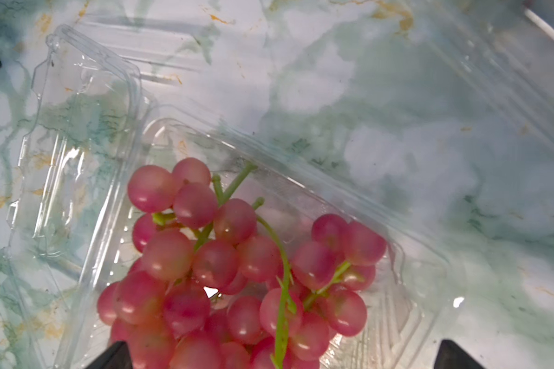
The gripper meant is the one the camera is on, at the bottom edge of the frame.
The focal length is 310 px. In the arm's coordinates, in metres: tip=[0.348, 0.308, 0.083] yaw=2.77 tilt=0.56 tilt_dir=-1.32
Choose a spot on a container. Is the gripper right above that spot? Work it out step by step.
Container: pixel (552, 0)
Spot straight below the gripper: (303, 313)
Offset right in the picture ≈ 0.092 m
Offset up in the picture ≈ 0.120 m
Picture right, in the arm's axes = (cos(yaw), sin(yaw)) = (cos(2.77), sin(2.77)) = (-0.932, 0.363)
Picture up, in the arm's axes = (-sin(yaw), cos(yaw)) = (-0.363, -0.932)
Move = offset right * picture right + offset up * picture up = 0.092 * (-0.932, 0.363) + 0.120 * (-0.363, -0.932) = (-0.129, -0.078) m
Goal = tip + move = (0.348, 0.308) + (-0.129, -0.078) = (0.219, 0.230) m
Length of the move = sqrt((-0.129)^2 + (-0.078)^2) = 0.151 m
Lined up (within 0.02 m)? 0.151 >= 0.02, so no
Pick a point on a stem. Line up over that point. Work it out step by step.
Stem: pixel (286, 267)
Spot straight below the gripper: (303, 313)
Offset right in the picture ≈ -0.007 m
Offset up in the picture ≈ 0.016 m
Picture right, in the arm's axes = (cos(yaw), sin(yaw)) = (cos(2.77), sin(2.77)) = (-0.932, 0.363)
Picture up, in the arm's axes = (-sin(yaw), cos(yaw)) = (-0.363, -0.932)
Move = offset right * picture right + offset up * picture up = -0.007 * (-0.932, 0.363) + 0.016 * (-0.363, -0.932) = (0.001, -0.017) m
Goal = tip + move = (0.348, 0.308) + (0.001, -0.017) = (0.349, 0.291) m
Length of the move = sqrt(0.001^2 + (-0.017)^2) = 0.017 m
Lined up already (within 0.02 m)? 0.017 < 0.02, so yes
